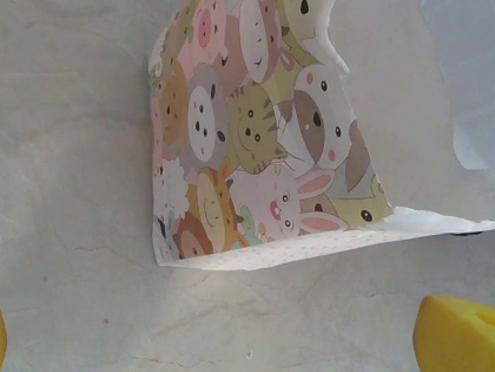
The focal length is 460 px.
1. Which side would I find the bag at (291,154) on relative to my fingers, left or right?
Right.
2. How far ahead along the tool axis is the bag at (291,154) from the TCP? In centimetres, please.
13.7 cm.
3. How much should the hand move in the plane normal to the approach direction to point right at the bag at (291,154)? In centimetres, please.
Right by 4.2 cm and down by 3.2 cm.
